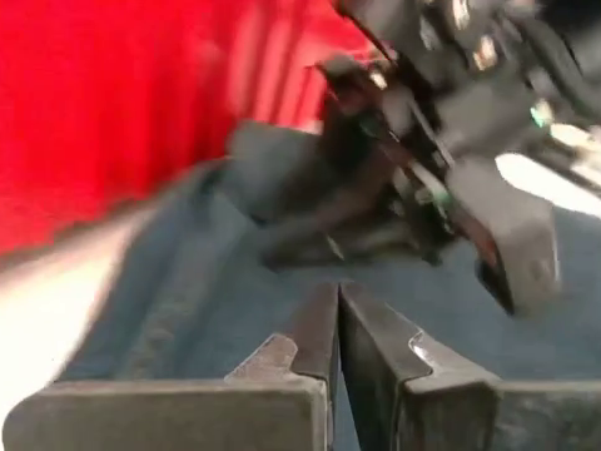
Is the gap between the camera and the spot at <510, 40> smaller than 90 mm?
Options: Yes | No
No
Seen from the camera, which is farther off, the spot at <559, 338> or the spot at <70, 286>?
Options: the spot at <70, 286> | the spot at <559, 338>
the spot at <559, 338>
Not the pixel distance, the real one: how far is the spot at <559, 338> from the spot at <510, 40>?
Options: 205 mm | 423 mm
205 mm
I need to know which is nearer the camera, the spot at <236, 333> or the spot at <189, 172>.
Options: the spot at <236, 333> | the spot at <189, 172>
the spot at <236, 333>
